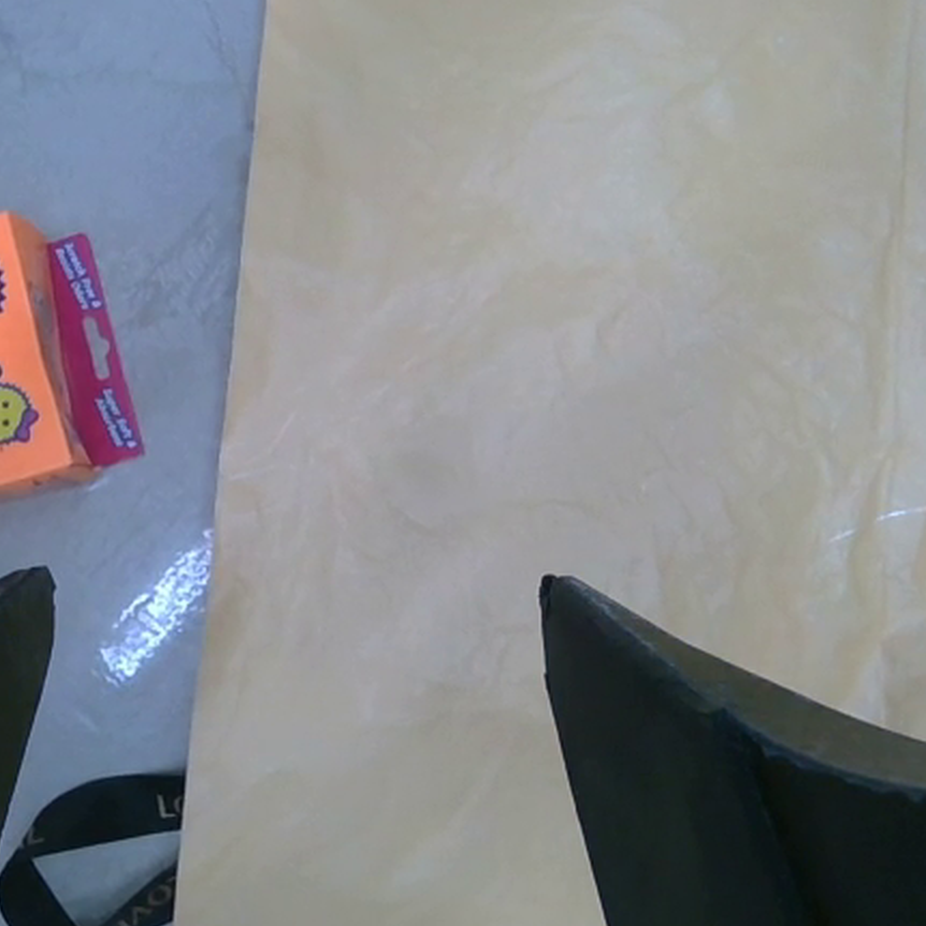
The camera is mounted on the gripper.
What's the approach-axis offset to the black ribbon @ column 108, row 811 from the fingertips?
0.038 meters
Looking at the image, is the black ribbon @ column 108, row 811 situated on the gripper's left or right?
left
